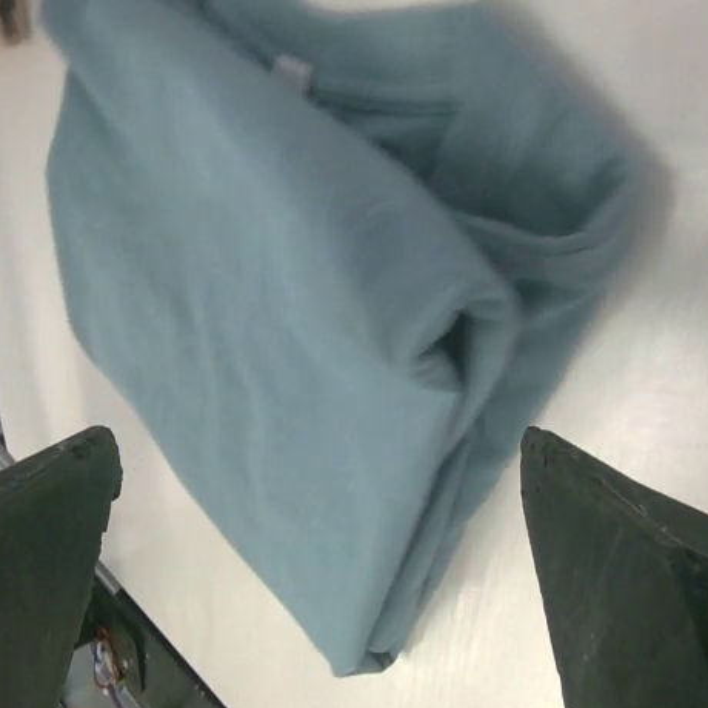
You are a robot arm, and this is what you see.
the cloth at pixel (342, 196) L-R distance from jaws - 7 mm right
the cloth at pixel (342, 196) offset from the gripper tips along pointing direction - 75 mm
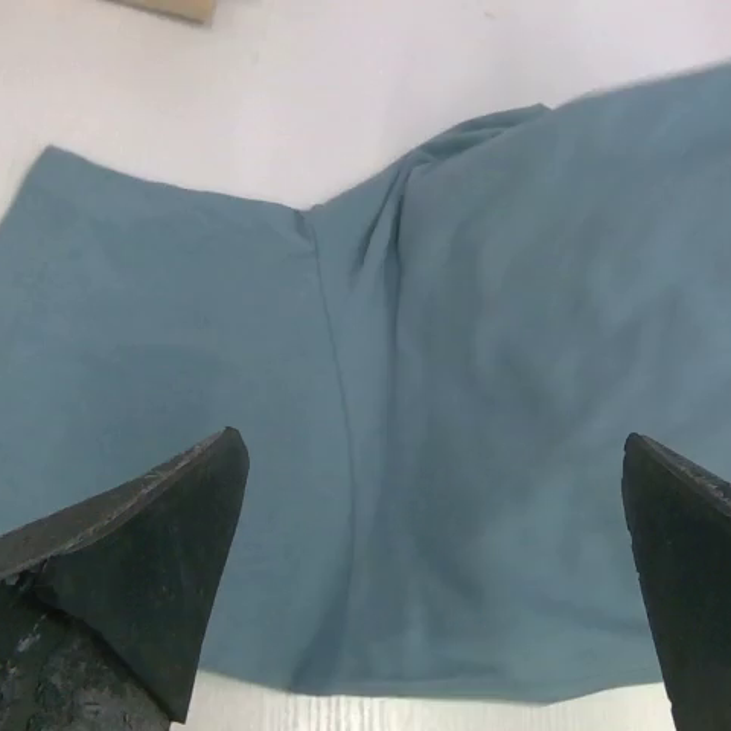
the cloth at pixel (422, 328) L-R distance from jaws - 6 mm left
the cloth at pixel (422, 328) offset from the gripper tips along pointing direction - 142 mm
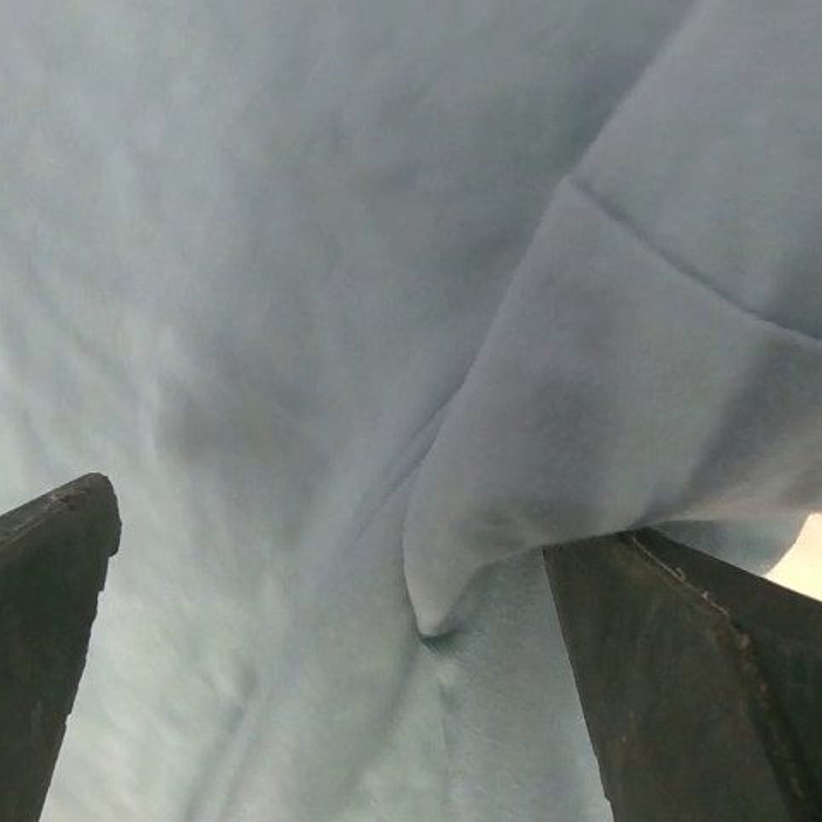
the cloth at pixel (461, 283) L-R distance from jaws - 25 mm right
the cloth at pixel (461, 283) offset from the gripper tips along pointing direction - 25 mm
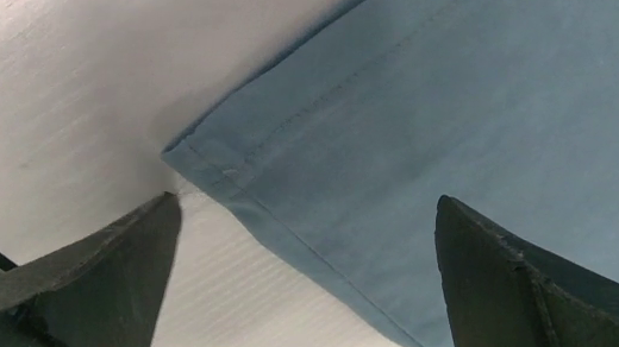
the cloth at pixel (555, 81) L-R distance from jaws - 79 mm right
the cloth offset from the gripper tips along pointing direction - 37 mm
